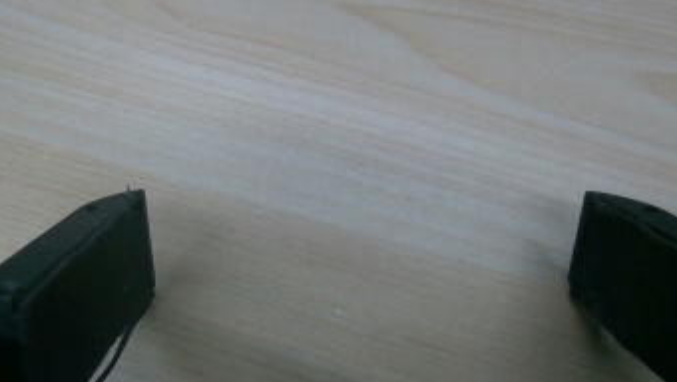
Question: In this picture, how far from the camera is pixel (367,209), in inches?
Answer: 4.2

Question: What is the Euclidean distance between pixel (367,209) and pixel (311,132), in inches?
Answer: 1.0

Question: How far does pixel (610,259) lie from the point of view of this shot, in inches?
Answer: 3.1

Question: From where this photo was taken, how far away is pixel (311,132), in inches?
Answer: 4.5

